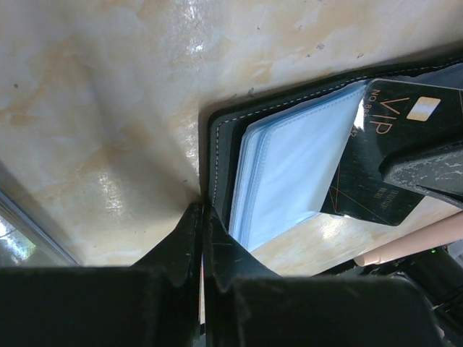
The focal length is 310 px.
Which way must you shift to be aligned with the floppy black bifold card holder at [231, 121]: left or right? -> right
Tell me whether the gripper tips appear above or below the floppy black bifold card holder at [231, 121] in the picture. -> below
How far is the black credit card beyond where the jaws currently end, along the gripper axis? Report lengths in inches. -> 0.9
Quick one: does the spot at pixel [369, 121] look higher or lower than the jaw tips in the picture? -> higher
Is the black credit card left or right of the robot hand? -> right
